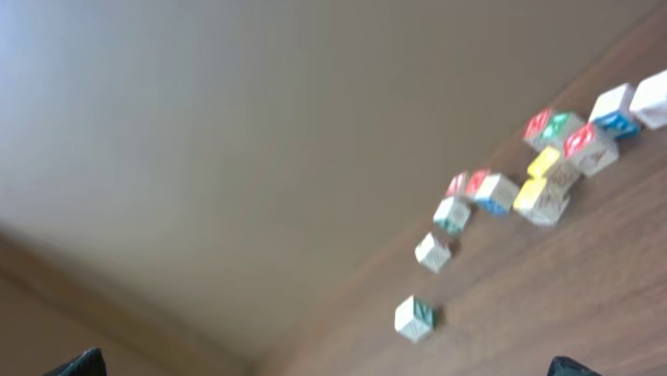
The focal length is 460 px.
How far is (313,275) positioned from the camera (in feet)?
2.851

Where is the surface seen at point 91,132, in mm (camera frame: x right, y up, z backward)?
(-419, 95, -782)

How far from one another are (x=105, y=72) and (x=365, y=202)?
1.479 ft

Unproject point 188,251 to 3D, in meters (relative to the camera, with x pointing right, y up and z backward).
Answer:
(-0.296, -0.131, -0.918)

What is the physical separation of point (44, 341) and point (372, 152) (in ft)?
2.566

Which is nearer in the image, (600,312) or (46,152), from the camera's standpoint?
(600,312)

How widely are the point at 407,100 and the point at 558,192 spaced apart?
0.258 meters

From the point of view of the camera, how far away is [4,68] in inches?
28.83

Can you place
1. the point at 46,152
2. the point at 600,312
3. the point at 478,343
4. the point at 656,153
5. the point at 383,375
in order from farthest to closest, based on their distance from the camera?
the point at 46,152 > the point at 383,375 > the point at 478,343 > the point at 656,153 > the point at 600,312

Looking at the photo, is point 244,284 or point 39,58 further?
point 244,284

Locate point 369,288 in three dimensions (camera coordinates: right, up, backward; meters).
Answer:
(0.057, -0.161, -0.723)

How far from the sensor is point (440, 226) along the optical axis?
24.72 inches

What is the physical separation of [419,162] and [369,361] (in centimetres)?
28.7

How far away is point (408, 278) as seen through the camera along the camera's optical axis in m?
0.615

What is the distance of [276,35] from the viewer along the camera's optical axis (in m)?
0.606

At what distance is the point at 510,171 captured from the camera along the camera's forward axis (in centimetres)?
54.5

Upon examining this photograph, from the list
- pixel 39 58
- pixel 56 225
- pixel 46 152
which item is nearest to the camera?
pixel 39 58

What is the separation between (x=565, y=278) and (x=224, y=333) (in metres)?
0.869

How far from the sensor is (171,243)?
3.003 feet

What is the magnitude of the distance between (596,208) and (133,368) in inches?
38.14

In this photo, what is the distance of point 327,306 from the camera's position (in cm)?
86.2

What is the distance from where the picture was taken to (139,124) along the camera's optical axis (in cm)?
74.8

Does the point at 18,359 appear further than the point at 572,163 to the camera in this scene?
Yes
